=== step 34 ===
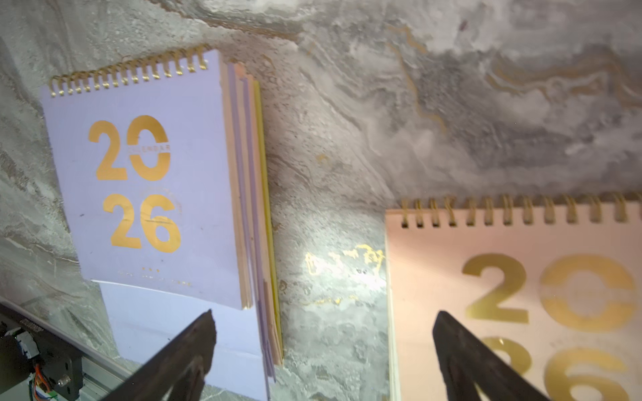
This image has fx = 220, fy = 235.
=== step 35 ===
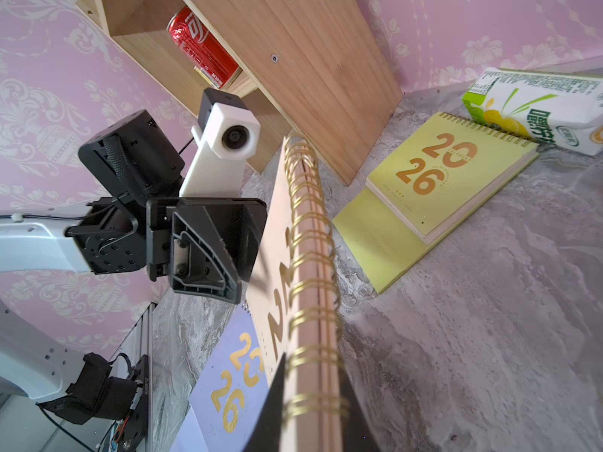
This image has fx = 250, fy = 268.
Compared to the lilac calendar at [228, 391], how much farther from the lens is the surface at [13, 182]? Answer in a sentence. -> That's about 29.3 cm.
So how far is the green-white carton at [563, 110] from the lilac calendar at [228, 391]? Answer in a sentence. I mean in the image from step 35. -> The distance is about 42.0 cm.
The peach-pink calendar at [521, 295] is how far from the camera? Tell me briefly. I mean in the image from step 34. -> 12.3 cm or so.
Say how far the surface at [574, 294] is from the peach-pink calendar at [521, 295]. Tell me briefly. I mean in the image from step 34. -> Around 2.2 cm, point to point.
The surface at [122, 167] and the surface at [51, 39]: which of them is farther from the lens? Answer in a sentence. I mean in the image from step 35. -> The surface at [51, 39] is more distant.
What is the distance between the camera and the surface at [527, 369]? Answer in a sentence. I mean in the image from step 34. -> I'd say 12.6 cm.
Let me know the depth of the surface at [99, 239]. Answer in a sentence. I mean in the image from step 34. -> It's 16.2 cm away.
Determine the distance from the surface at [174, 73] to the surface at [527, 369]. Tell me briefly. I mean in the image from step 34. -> roughly 24.8 cm
